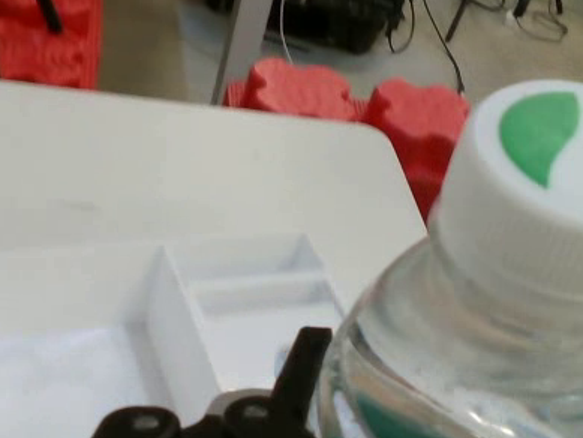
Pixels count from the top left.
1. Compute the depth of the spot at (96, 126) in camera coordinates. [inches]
31.2
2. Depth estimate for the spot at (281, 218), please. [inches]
29.8
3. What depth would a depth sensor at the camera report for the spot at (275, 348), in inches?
21.2
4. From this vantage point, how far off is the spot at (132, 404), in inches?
22.6
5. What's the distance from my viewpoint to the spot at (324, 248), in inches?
29.3
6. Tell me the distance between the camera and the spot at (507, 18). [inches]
99.1
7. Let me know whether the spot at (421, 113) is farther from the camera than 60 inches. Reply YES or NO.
NO
